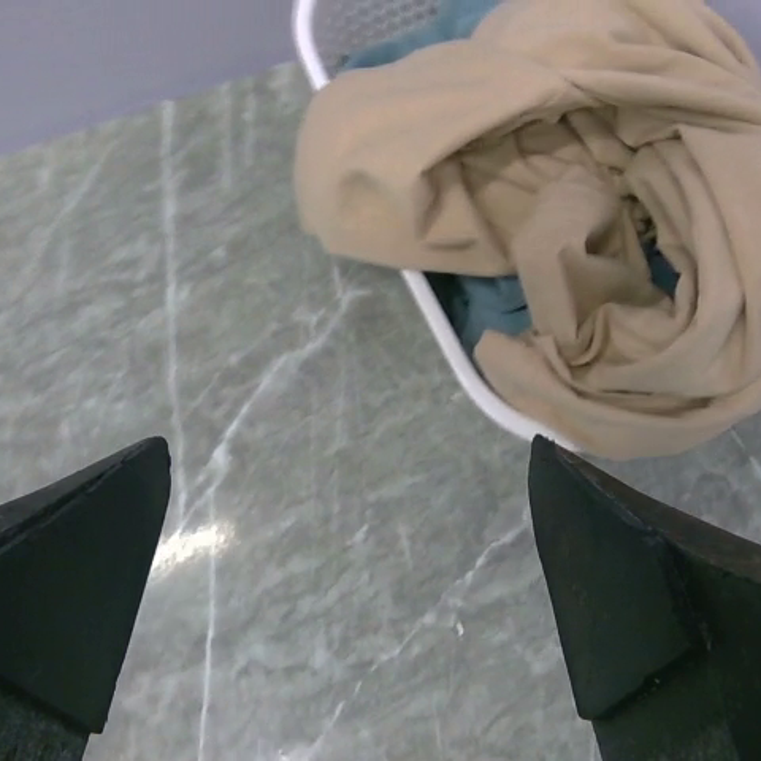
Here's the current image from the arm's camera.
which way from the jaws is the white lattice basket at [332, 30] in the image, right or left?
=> left
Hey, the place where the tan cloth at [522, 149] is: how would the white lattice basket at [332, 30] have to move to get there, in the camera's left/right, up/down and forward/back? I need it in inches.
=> 3.9 right / 4.5 down / 3.8 back
